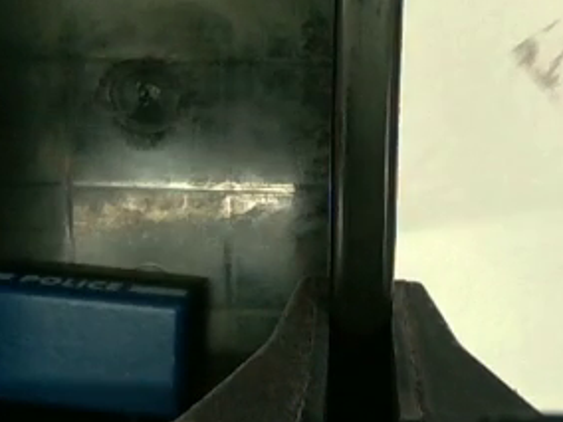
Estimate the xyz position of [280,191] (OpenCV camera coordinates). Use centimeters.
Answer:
(0.0, -0.6, 22.0)

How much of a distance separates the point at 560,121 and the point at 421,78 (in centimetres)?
6.3

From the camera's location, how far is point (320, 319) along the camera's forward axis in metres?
0.121

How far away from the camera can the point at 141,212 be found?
0.226 meters

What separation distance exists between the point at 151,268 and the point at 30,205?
0.039 metres

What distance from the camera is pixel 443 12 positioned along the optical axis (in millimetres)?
314

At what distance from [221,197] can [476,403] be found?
0.145m

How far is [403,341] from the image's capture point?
10.9 centimetres

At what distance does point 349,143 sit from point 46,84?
138mm

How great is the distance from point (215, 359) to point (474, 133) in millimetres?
148

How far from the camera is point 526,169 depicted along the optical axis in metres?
0.314

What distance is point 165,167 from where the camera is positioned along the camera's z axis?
224 mm

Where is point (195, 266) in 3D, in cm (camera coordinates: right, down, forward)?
(-2.4, 1.6, 22.6)

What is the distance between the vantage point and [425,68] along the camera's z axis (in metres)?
0.312

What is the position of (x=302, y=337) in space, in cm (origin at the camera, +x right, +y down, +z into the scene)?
(0.3, 1.8, 11.2)

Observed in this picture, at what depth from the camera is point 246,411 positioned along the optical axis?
87 millimetres

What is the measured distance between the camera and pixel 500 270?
31.0 centimetres

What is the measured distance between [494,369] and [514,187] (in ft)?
0.245
